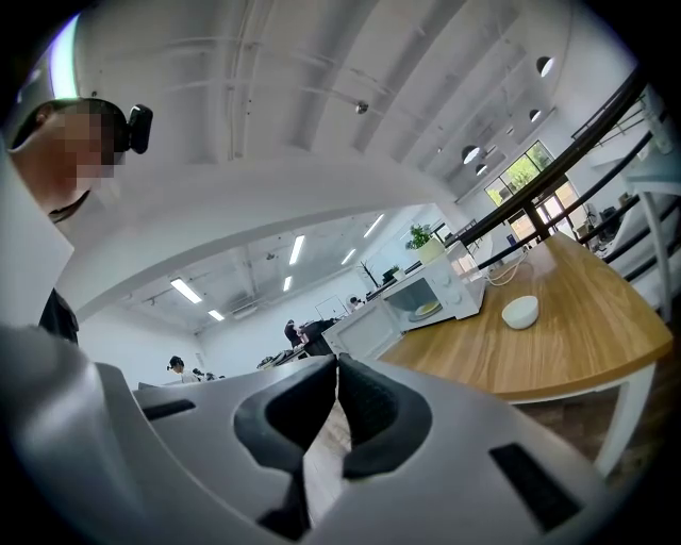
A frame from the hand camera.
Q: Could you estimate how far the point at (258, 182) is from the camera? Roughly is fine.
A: ~1.6 metres
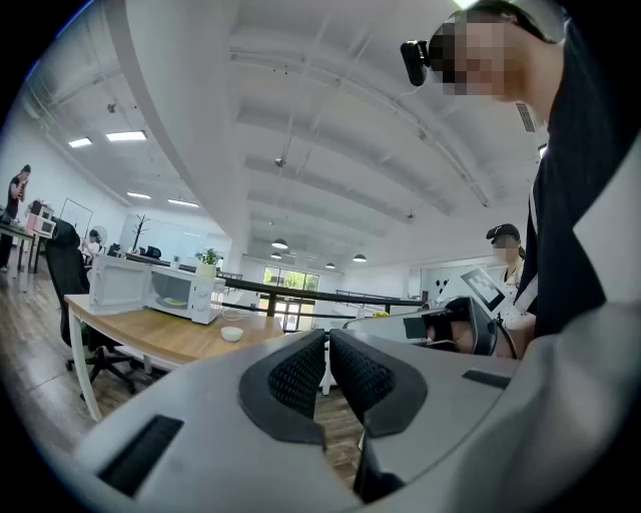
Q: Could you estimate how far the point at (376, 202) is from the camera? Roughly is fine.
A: ~4.3 metres
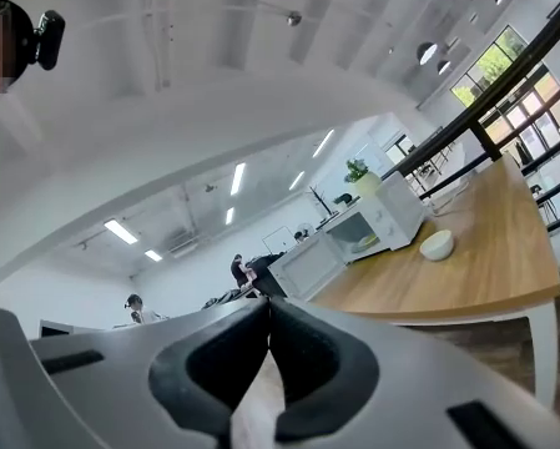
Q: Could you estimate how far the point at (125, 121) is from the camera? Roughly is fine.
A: ~1.5 metres
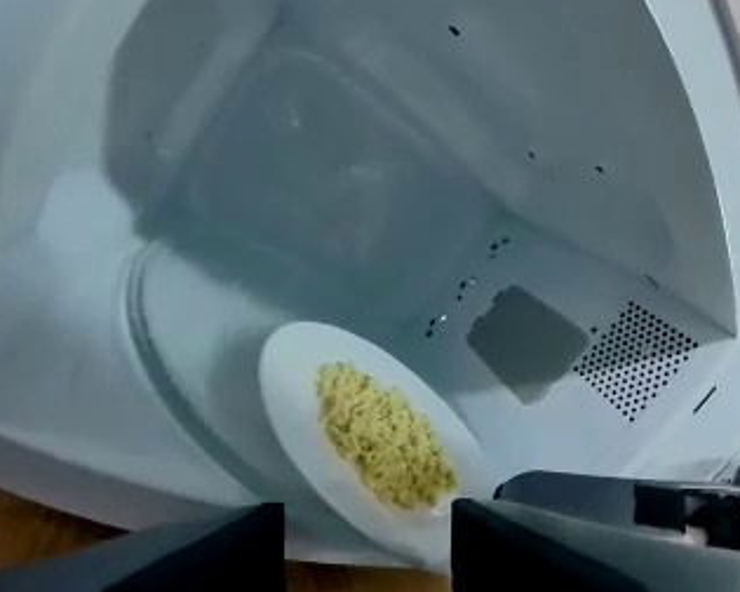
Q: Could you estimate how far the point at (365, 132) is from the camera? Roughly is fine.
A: ~0.3 metres
